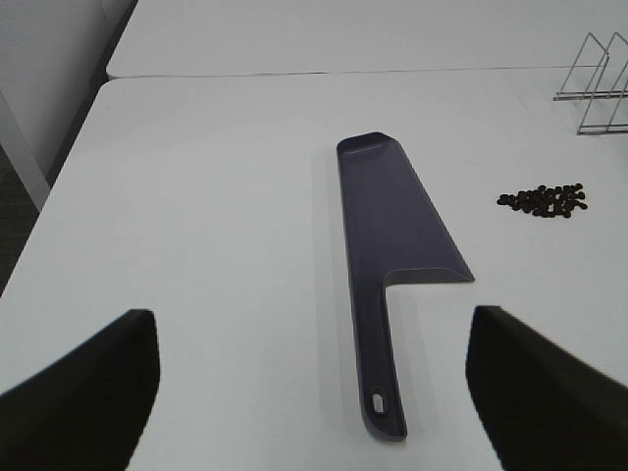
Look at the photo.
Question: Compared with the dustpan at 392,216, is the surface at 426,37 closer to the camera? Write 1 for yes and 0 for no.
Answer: 0

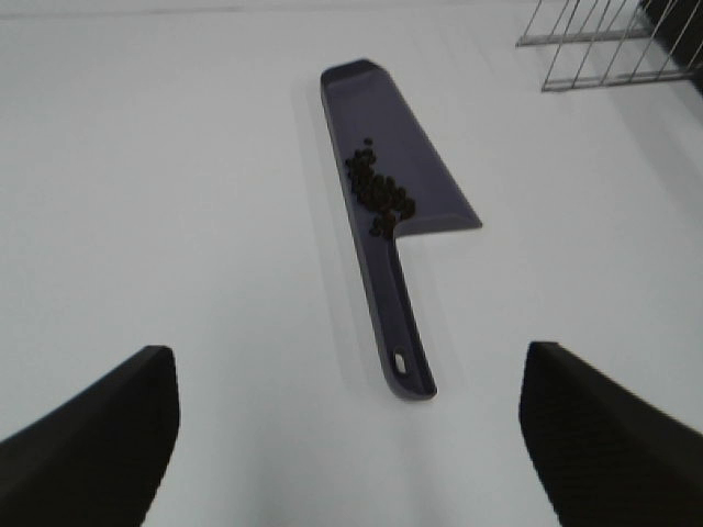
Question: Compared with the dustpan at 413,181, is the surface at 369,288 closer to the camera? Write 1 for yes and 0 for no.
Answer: 1

